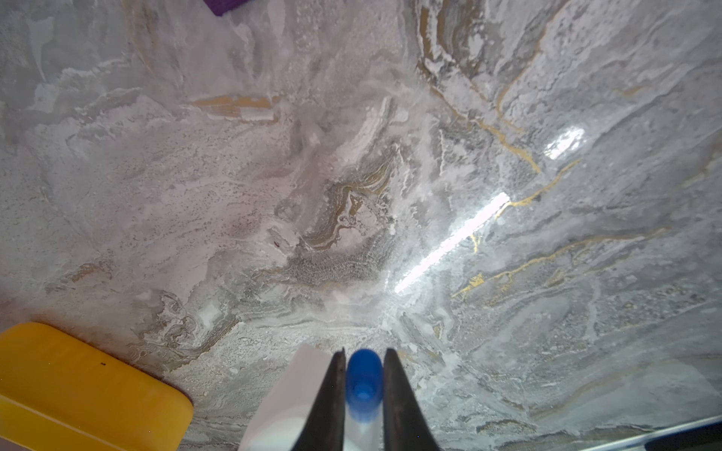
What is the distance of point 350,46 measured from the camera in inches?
4.69

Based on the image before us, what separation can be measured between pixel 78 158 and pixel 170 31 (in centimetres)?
12.0

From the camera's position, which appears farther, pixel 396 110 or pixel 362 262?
pixel 362 262

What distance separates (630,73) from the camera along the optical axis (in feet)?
0.352

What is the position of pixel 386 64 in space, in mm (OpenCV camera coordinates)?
(12, -69, 120)

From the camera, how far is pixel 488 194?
0.142 meters

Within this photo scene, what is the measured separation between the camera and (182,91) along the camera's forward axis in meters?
0.141

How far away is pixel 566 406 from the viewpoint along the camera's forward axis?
218mm

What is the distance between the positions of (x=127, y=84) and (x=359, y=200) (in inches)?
5.77

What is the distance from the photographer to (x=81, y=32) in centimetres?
13.5

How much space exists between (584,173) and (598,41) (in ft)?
0.181

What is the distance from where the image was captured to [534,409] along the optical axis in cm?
22.7

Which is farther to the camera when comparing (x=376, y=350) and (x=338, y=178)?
(x=376, y=350)

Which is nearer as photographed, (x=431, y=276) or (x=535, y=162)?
(x=535, y=162)

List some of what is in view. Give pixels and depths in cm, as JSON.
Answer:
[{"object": "tube", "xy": [364, 390], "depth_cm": 9.1}]

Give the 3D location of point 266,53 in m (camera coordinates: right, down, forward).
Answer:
(-0.047, -0.078, 0.126)

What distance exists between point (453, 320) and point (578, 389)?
12.3 centimetres

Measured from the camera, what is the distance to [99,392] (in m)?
0.274
